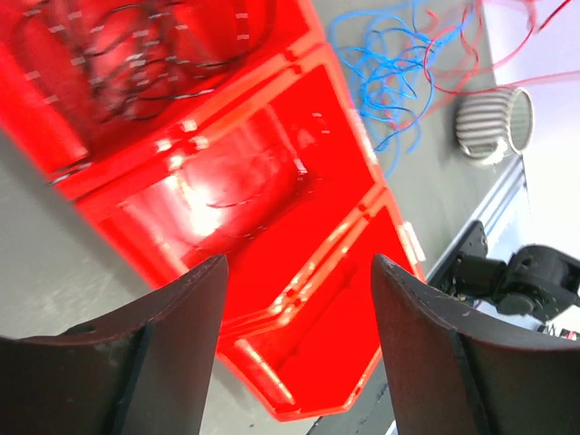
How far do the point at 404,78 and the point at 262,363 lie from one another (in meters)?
0.356

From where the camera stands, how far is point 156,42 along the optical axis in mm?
237

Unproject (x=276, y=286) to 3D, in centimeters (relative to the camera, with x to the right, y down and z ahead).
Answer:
(-1.2, 4.6, 23.6)

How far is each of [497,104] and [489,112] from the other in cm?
1.3

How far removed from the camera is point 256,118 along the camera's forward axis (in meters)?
0.294

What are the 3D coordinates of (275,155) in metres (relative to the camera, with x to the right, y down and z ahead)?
(-0.017, -0.055, 0.310)

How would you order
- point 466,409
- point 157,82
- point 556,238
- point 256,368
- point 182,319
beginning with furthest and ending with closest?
1. point 556,238
2. point 256,368
3. point 157,82
4. point 182,319
5. point 466,409

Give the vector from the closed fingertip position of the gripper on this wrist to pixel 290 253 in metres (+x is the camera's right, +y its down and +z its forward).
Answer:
(-0.004, 0.007, 0.110)

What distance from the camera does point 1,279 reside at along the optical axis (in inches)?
7.80

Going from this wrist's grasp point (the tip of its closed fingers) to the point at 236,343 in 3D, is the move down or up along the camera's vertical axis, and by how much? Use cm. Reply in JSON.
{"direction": "down", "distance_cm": 6.8}

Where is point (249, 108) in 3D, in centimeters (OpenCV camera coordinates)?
(-2.6, -6.3, 20.2)

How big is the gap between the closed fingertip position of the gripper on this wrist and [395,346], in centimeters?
5.4

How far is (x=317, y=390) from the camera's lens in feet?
0.969

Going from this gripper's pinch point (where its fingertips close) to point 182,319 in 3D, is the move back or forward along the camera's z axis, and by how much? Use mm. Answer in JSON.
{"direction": "back", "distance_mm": 54}

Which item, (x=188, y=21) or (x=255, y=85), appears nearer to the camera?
(x=255, y=85)

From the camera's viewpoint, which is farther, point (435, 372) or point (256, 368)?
point (256, 368)

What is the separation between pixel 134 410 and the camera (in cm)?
6.9

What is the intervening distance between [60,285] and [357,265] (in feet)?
0.887

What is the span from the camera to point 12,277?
0.201m

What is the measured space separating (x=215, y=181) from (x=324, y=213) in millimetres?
89

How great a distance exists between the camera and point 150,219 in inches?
9.69

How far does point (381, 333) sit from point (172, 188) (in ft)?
0.607

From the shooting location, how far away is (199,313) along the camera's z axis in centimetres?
11.0

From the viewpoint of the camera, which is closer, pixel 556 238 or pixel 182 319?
pixel 182 319

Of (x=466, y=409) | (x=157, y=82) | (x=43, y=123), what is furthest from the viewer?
(x=157, y=82)

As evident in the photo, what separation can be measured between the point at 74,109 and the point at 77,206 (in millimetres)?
63

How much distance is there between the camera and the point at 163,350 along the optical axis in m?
0.082
